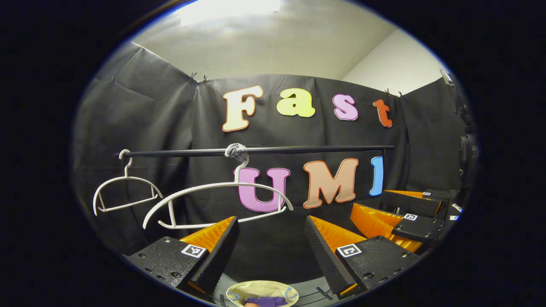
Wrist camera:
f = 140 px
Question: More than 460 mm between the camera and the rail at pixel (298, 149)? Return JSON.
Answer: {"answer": false}

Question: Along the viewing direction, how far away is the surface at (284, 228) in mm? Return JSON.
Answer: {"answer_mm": 645}

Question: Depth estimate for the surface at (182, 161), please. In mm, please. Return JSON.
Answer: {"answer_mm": 656}

